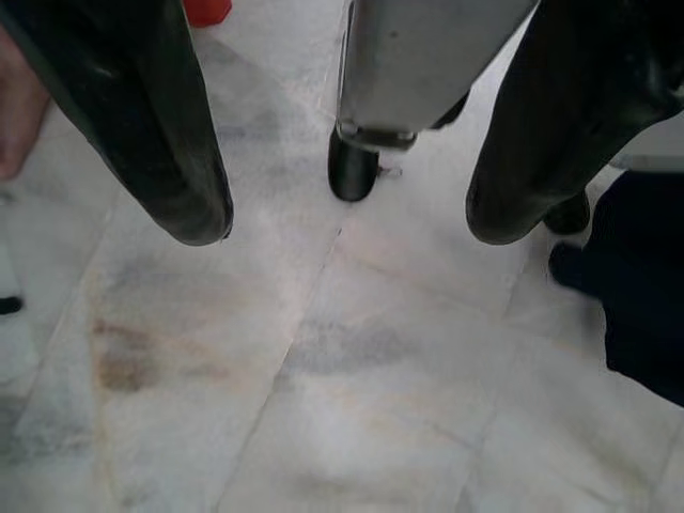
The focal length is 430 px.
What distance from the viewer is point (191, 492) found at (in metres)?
0.620

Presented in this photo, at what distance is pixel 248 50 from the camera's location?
2.013 ft

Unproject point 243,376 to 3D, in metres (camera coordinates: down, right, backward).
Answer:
(0.165, -0.140, -0.620)

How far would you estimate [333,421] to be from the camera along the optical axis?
2.054 ft

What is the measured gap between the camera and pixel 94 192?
2.039 ft

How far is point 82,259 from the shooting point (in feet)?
2.027

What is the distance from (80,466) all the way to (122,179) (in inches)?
28.17

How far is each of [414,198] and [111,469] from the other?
0.590m

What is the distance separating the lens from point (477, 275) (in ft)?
2.062

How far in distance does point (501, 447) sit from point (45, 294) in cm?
69.9

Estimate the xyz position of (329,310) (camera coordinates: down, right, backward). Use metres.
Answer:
(0.069, -0.014, -0.623)

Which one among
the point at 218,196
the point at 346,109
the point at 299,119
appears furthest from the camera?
the point at 299,119

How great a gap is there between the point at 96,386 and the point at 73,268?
17.3 cm

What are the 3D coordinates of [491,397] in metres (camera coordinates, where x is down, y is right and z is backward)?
(0.198, 0.223, -0.628)

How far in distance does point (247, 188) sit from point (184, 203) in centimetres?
56.2

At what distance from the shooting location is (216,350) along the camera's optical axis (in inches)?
24.44

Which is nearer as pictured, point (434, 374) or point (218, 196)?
point (218, 196)

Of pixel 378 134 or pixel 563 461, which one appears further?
pixel 563 461

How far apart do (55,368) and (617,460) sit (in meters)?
0.835

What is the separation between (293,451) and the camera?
2.046ft

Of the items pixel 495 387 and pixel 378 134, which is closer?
pixel 378 134

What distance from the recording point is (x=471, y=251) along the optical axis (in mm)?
629

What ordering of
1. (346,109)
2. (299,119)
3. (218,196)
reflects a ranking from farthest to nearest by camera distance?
(299,119) → (346,109) → (218,196)
